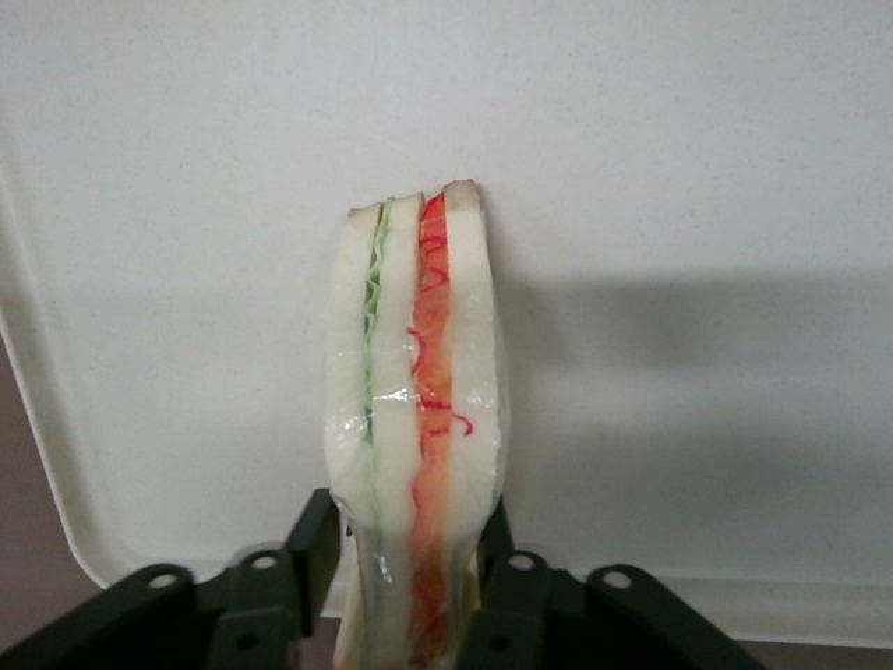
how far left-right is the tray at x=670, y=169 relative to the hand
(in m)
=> 0.084 metres right
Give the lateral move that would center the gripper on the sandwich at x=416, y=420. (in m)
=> 0.004 metres right
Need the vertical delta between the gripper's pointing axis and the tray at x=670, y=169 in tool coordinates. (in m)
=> 0.105 metres up
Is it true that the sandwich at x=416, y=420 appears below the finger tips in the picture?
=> no
